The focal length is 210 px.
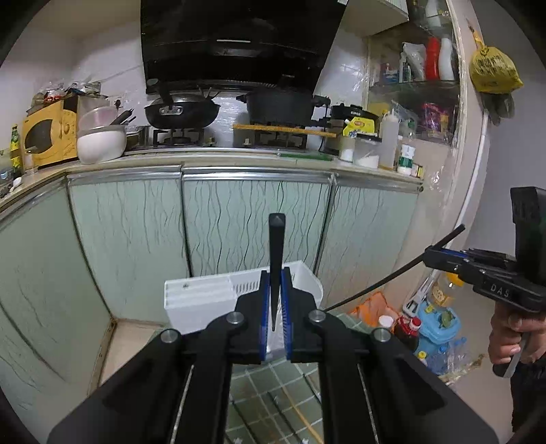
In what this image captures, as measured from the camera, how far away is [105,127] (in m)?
0.42

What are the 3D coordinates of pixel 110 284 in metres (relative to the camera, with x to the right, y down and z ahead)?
(-0.653, 0.230, 0.630)

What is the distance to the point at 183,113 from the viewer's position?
0.61 metres

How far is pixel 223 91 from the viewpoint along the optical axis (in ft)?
2.99

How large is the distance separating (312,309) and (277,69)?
108.9cm

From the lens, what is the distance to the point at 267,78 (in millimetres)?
866

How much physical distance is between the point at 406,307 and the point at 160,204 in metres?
1.05

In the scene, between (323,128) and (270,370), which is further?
(323,128)

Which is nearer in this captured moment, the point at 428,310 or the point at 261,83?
the point at 428,310

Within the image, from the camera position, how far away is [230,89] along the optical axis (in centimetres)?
90.9

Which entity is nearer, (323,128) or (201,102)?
(201,102)

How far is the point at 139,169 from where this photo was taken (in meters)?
0.49

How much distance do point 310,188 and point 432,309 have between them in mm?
805

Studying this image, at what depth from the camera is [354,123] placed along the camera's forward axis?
816 millimetres

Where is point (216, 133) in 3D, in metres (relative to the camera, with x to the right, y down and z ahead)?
(-0.302, -0.495, 1.010)

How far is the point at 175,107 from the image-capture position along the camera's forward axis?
579 millimetres

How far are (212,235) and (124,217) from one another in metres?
0.30

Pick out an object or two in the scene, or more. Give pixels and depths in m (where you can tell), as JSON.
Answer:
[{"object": "white slotted utensil holder", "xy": [201, 301], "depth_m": 0.265}, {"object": "blue plastic tub", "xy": [437, 328], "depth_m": 0.619}, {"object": "wok", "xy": [181, 111], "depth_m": 0.601}, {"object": "green checked table mat", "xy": [270, 383], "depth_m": 0.313}, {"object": "black chopstick", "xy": [276, 246]}]
